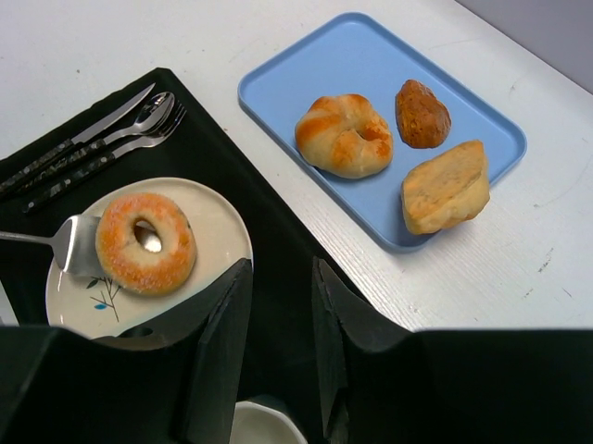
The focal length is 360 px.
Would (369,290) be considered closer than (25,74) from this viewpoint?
Yes

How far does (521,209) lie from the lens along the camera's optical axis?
1.276ft

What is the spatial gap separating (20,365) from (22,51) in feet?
2.16

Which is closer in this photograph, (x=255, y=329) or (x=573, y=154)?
(x=255, y=329)

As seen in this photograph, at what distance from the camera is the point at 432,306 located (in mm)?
354

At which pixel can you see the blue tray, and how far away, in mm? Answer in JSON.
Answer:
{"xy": [371, 55], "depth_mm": 483}

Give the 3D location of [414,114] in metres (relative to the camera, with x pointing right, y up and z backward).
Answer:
(0.135, 0.130, -0.414)

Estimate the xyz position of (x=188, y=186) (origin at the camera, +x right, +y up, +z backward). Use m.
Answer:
(-0.118, 0.045, -0.396)

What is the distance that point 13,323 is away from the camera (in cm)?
35.7

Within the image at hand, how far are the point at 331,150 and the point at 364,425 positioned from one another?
341mm

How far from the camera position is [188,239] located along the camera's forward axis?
1.145 ft

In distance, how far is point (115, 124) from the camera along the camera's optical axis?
434 mm

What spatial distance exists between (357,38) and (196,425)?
530mm

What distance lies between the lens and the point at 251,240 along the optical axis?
14.72 inches

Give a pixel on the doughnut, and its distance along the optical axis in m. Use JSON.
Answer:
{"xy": [145, 240], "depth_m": 0.351}

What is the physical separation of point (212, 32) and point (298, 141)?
0.25m

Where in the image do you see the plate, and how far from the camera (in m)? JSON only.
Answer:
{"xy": [220, 232], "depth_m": 0.377}

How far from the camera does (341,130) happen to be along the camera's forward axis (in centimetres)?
38.3

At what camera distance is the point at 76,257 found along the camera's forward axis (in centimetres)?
33.6

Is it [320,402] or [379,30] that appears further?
[379,30]
